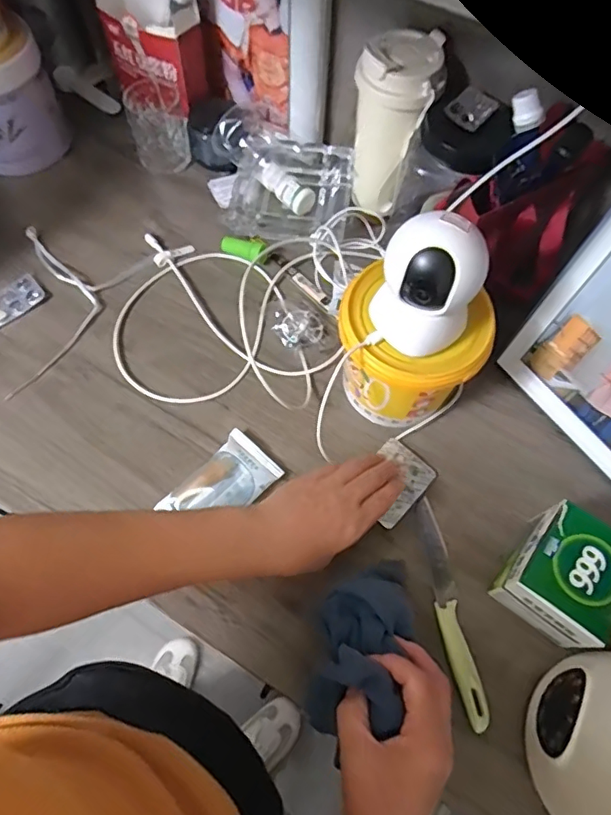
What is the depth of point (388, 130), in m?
0.539
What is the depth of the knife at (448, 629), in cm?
49.3
